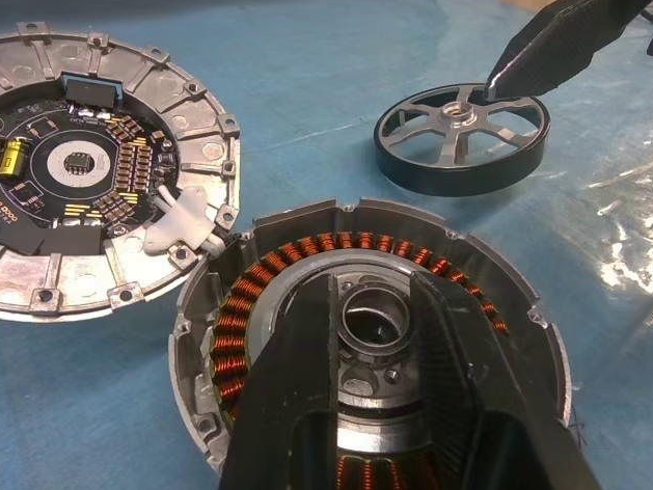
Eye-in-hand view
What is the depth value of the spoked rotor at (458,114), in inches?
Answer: Around 7.5 in.
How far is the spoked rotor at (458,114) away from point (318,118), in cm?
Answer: roughly 8.2 cm
